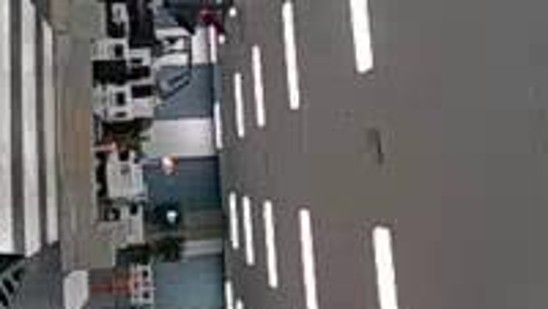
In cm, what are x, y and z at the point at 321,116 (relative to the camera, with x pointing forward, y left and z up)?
(587.5, -46.1, 38.6)

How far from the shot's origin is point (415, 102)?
148.30 inches

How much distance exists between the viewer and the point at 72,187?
675.9 cm

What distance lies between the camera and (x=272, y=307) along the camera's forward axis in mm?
8895

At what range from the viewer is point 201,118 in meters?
13.233

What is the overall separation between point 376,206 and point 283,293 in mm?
3869

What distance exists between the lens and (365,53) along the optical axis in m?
4.500

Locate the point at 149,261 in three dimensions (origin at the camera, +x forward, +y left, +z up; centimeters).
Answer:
(1350.7, 280.0, -235.8)

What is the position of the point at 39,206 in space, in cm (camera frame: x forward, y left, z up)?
(538.9, 213.5, -47.0)

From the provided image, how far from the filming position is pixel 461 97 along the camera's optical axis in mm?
3193

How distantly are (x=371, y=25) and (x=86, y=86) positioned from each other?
177.35 inches

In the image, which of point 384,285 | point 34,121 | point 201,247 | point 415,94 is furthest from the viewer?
point 201,247

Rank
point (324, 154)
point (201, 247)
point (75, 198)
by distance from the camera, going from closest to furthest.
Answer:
point (324, 154) → point (75, 198) → point (201, 247)

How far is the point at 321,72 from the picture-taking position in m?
5.756

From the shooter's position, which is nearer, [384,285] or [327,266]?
[384,285]

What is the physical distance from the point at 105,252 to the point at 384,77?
12.864 ft

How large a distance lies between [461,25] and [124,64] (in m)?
6.977

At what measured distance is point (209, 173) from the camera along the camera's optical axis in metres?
13.404

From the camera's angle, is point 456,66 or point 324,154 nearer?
point 456,66

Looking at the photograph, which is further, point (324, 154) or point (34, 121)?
point (324, 154)

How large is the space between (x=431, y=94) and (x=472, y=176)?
60.7cm

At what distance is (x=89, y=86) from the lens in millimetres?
7703

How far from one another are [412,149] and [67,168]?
14.151 ft
